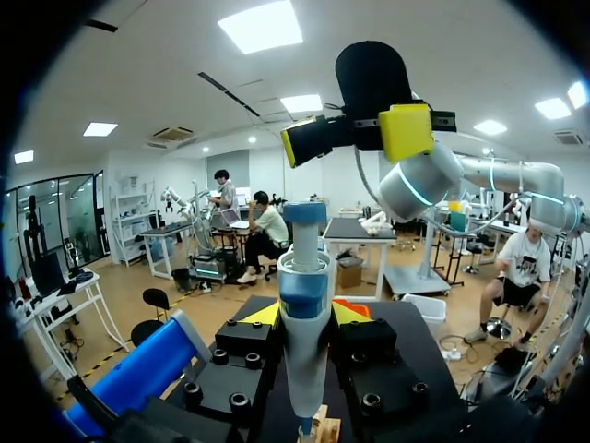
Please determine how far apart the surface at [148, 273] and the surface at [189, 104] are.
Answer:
2863 mm
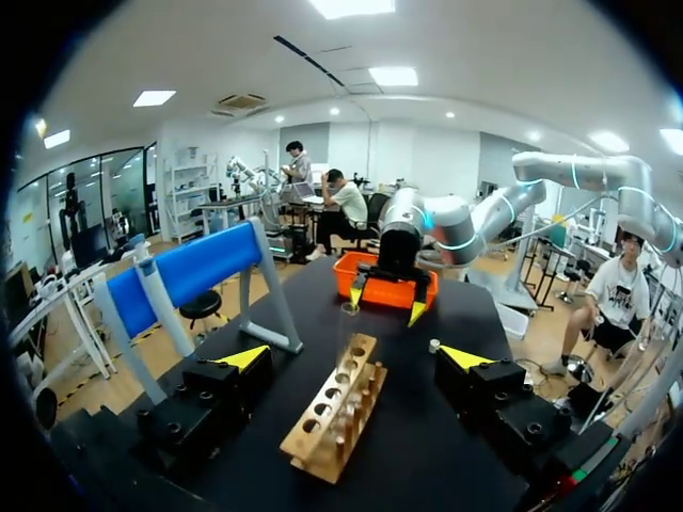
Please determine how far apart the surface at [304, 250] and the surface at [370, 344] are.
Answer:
2661 mm
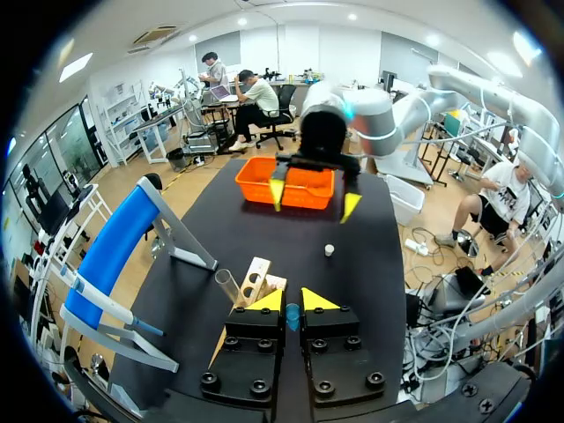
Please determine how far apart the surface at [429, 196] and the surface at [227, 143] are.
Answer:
2823 mm
